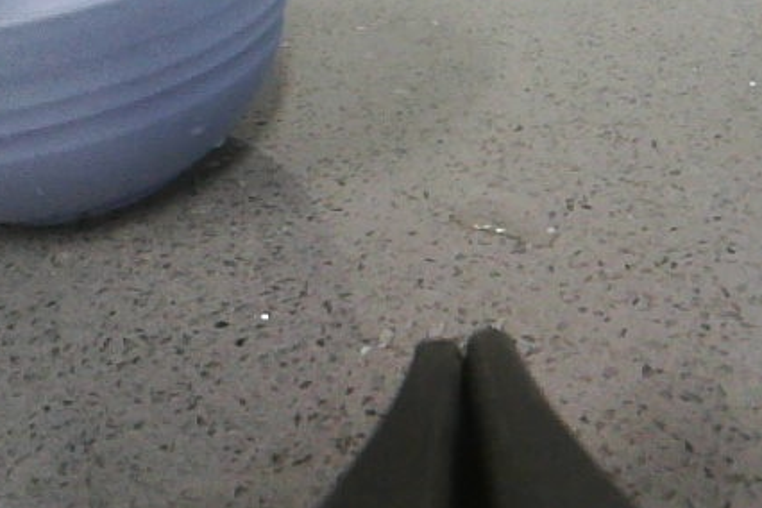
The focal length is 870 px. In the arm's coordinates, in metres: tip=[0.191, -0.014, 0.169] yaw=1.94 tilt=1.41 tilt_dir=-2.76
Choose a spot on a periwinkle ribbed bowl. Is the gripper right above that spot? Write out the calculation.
Periwinkle ribbed bowl: at (72, 40)
Spot straight below the gripper: below the picture
Offset right in the picture ≈ -0.081 m
Offset up in the picture ≈ 0.091 m
Picture right, in the arm's axes = (cos(yaw), sin(yaw)) = (cos(1.94), sin(1.94)) = (-0.361, 0.933)
Picture up, in the arm's axes = (-sin(yaw), cos(yaw)) = (-0.933, -0.361)
Move = offset right * picture right + offset up * picture up = -0.081 * (-0.361, 0.933) + 0.091 * (-0.933, -0.361) = (-0.056, -0.108) m
Goal = tip + move = (0.191, -0.014) + (-0.056, -0.108) = (0.135, -0.122) m
Distance to move = sqrt((-0.056)^2 + (-0.108)^2) = 0.122 m
Lined up (within 0.02 m)? 0.122 >= 0.02, so no
